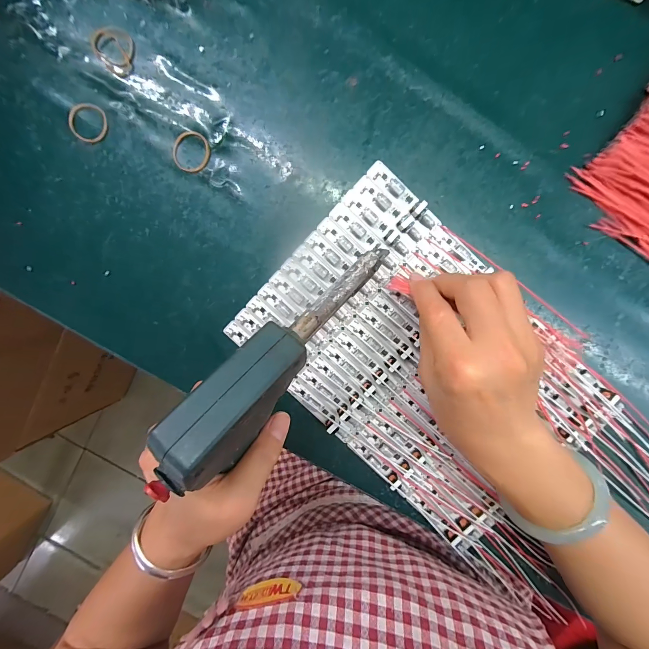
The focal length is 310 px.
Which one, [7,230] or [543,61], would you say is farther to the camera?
[7,230]

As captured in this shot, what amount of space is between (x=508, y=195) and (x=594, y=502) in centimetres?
23.0

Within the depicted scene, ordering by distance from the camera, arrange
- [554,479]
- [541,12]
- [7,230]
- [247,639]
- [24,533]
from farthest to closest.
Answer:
[24,533], [7,230], [541,12], [554,479], [247,639]

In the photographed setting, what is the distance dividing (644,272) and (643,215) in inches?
1.82

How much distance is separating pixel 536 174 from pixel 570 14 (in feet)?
0.373

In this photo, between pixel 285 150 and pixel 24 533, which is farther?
pixel 24 533

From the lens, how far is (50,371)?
0.659 meters

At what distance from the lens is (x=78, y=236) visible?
0.880 ft

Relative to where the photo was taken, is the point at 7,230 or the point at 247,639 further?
the point at 7,230

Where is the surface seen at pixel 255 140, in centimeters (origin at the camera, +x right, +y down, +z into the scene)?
(-5.6, -15.1, 25.2)

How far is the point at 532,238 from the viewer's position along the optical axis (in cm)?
25.6

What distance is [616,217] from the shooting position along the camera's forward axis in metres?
0.249

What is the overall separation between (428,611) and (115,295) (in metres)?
0.330

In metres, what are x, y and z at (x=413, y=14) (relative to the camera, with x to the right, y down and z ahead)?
(0.069, -0.239, 0.238)

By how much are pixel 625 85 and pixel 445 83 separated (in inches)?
5.36

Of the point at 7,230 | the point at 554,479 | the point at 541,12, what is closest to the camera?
the point at 554,479

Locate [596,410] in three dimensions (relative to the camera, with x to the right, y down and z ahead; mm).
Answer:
(228, 72, 256)

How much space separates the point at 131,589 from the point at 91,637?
47 mm

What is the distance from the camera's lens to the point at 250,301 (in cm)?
26.7

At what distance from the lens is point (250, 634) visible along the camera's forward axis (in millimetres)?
174

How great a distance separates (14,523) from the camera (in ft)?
3.205

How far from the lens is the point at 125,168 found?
259mm

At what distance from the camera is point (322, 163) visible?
0.831 feet
